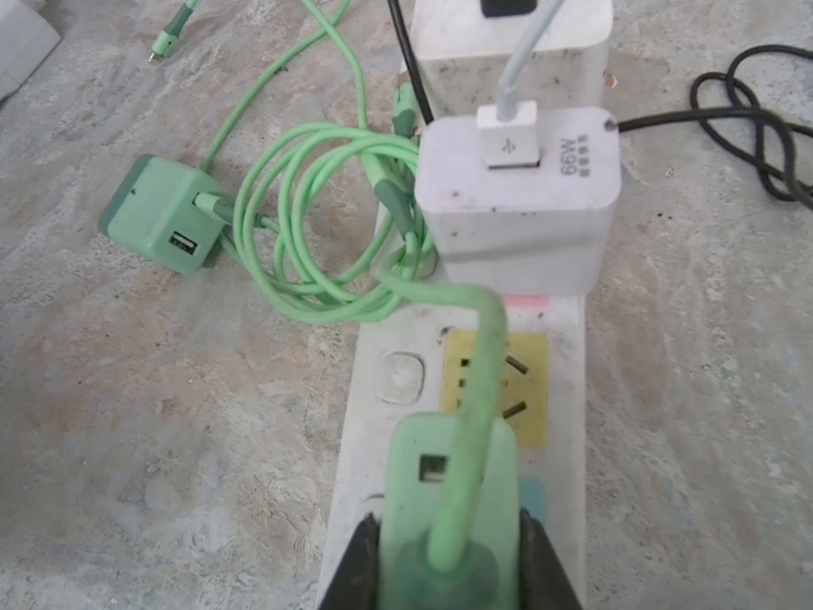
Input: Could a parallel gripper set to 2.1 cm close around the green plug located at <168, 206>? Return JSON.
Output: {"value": false}
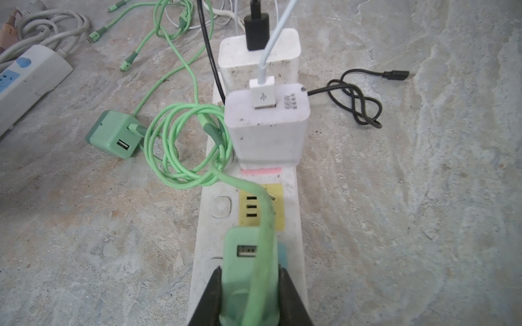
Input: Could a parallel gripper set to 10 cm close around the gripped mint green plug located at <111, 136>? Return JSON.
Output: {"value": true}
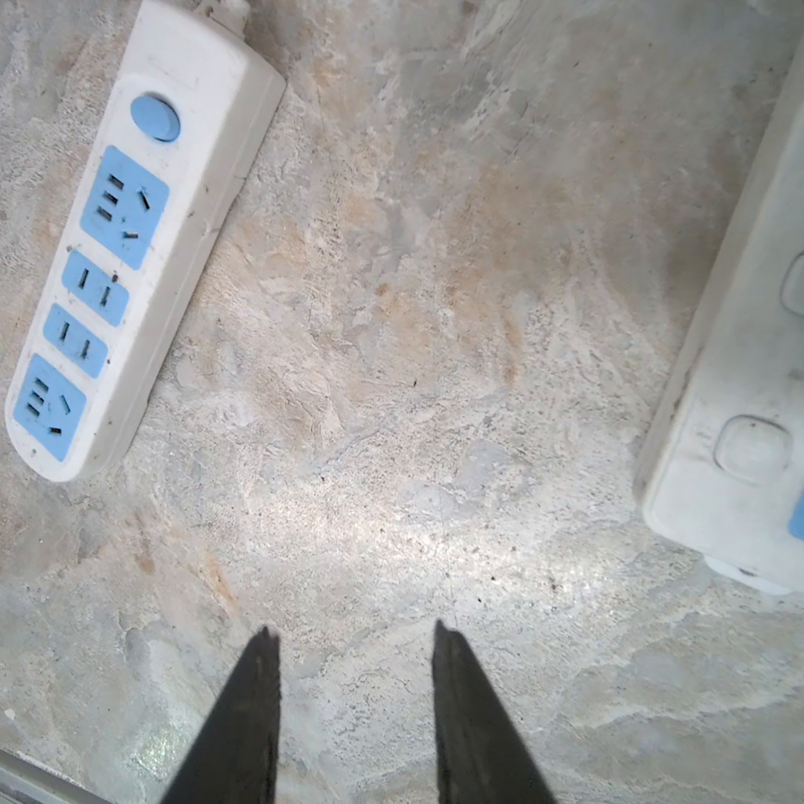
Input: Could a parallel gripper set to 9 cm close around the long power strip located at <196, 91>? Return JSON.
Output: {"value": true}
